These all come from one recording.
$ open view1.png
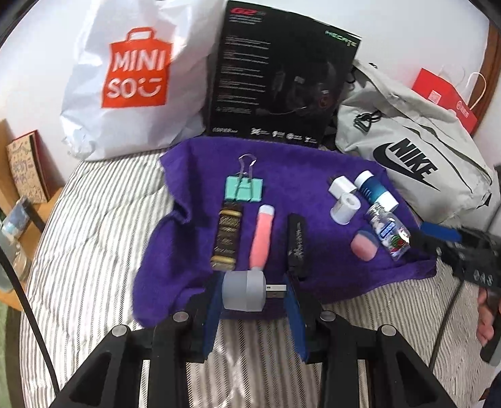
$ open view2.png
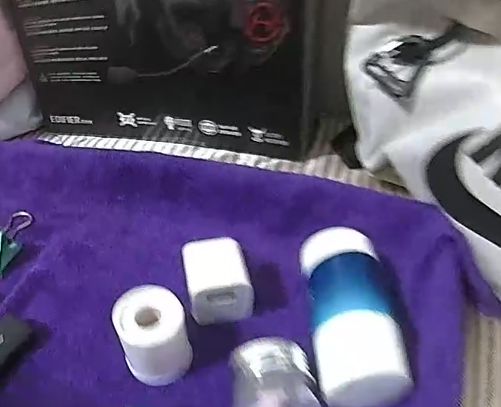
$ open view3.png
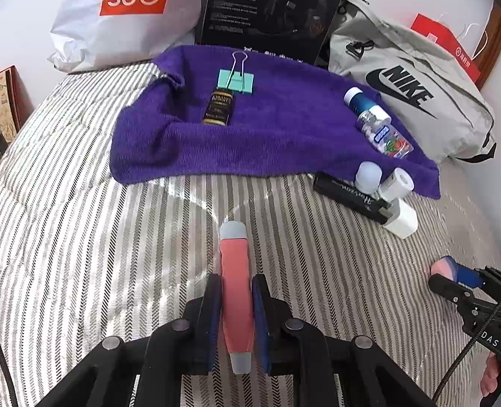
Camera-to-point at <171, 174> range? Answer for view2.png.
approximately 10.2 inches
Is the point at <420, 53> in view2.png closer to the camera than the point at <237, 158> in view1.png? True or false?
true
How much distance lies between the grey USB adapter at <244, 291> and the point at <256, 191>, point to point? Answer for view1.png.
approximately 6.3 inches
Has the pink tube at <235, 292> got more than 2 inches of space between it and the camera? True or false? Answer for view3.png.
true
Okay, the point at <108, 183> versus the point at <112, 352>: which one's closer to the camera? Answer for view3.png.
the point at <112, 352>
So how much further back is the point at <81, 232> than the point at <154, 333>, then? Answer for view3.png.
approximately 2.1 inches
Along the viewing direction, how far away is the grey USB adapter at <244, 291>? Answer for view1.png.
approximately 3.9 inches
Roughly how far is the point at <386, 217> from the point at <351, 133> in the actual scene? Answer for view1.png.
approximately 7.2 inches
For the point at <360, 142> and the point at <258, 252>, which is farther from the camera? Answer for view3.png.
the point at <360, 142>
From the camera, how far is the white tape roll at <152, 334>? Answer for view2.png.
approximately 6.8 inches
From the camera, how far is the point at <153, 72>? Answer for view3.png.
approximately 10.3 inches
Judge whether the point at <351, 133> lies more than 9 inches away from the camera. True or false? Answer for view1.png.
true
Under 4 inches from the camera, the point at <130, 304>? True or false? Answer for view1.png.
false
